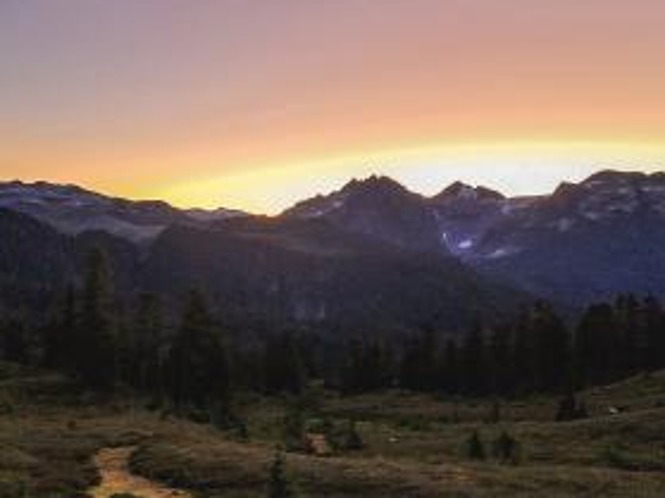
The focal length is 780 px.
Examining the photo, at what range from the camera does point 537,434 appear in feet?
189

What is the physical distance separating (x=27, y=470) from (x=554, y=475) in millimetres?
25131

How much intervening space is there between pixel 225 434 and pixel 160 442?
34.7 feet

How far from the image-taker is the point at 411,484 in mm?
34150

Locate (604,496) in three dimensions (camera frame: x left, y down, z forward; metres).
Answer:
(-10.78, 9.83, 31.64)

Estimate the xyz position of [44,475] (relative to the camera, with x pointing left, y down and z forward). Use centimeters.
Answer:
(1370, 1072, 3743)

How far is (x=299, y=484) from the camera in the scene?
35.4 m

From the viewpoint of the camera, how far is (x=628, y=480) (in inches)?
1397

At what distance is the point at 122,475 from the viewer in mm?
40565

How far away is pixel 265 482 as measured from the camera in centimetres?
3601

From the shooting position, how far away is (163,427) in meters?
62.5

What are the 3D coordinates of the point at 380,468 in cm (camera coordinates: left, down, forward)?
(-237, 1097, 3974)

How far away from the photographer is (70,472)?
38.4m

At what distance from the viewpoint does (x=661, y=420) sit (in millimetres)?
54742

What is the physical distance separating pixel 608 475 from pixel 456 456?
12.5m
